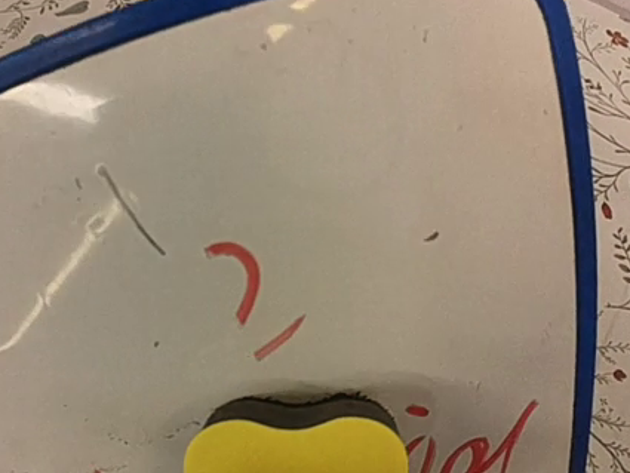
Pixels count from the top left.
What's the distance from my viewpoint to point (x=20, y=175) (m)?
Close to 0.07 m.
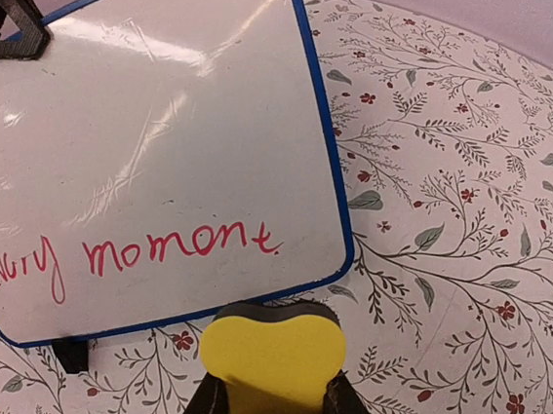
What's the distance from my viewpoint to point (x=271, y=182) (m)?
Close to 0.19 m.
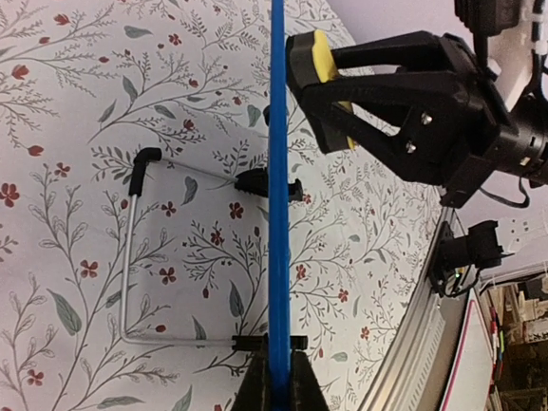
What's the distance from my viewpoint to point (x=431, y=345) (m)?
Close to 0.48 m.
